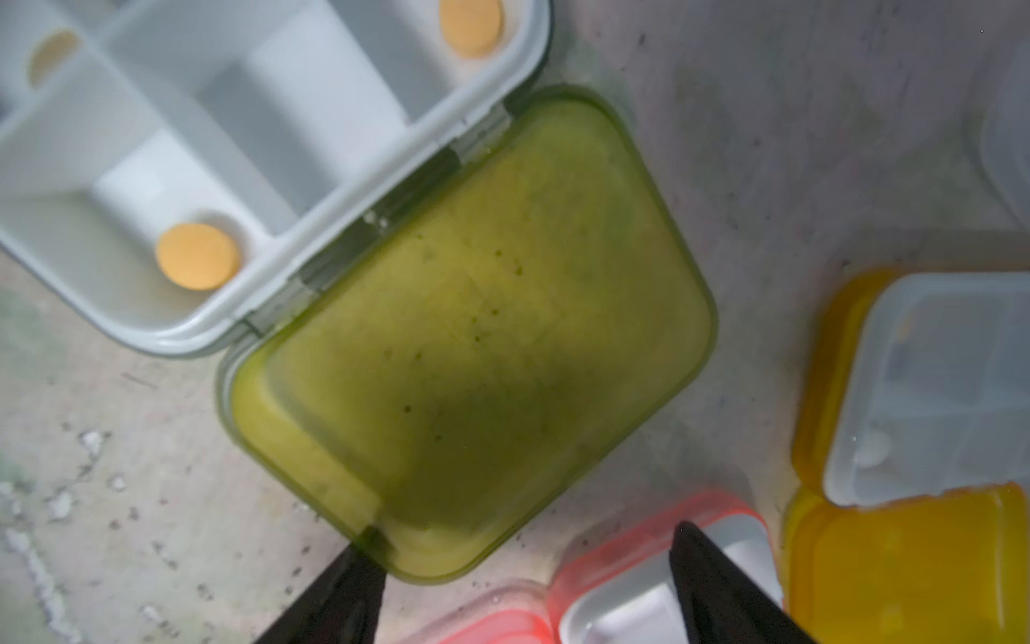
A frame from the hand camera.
What's the camera's distance to the pink box in inches? Leave out the unit.
4.0
What is the longest dimension of the green lid in inches? Leave out the unit.
4.5
Work out how far the pink box at x=613, y=580 is from the green lid at x=473, y=345. (in inches) Leave out the unit.
2.9
Looking at the picture, what's the actual width of the green lid in inches? Leave out the unit.
3.1
